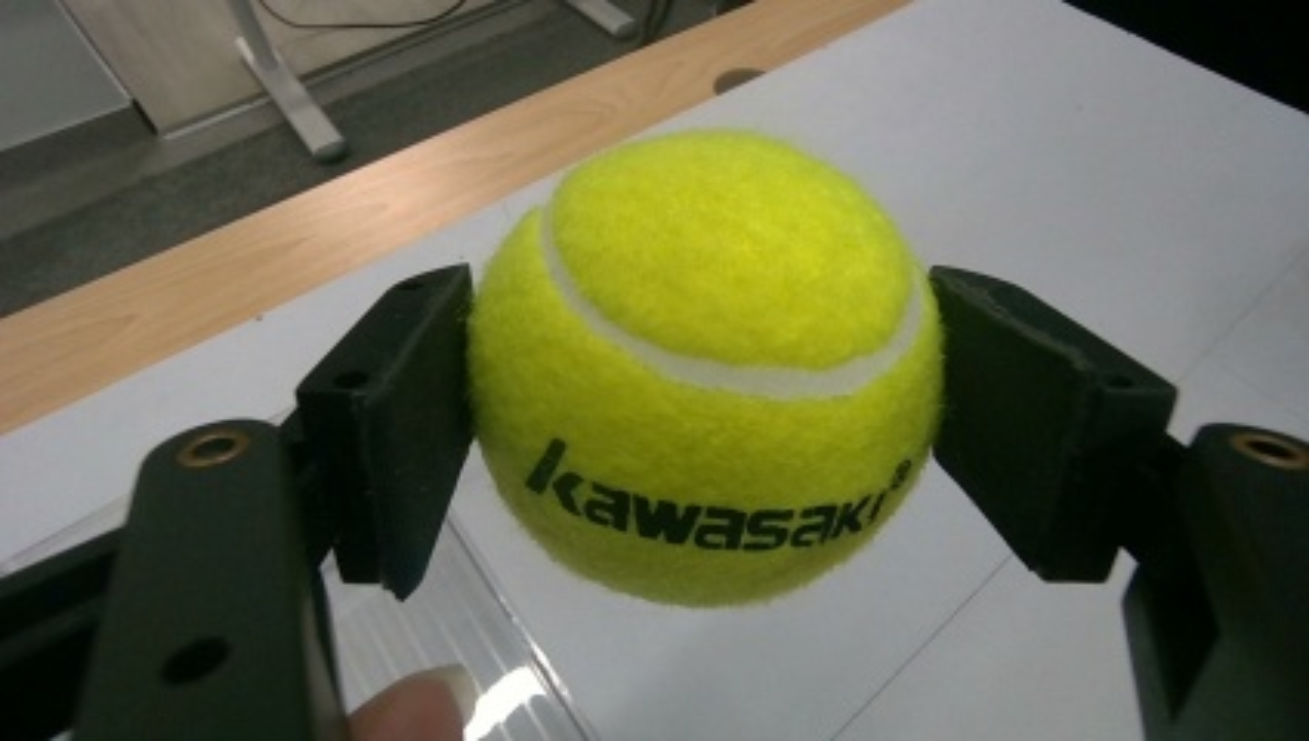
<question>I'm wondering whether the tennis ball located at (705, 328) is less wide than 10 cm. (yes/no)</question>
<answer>yes</answer>
